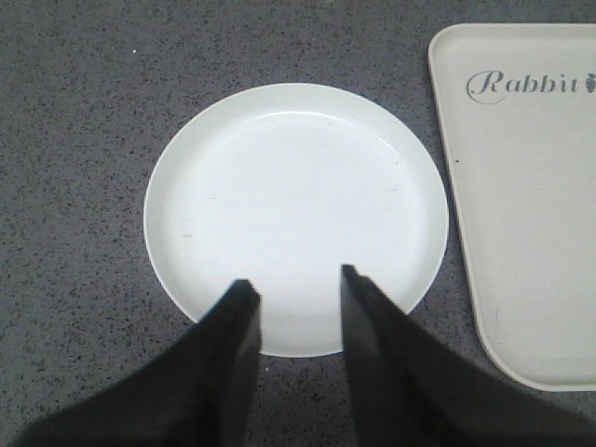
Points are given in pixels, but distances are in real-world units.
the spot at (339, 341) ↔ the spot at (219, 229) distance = 103 mm
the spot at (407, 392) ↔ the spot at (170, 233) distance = 235 mm
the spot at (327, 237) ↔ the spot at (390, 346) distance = 208 mm
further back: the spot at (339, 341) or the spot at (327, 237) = The spot at (327, 237)
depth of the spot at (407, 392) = 73 mm
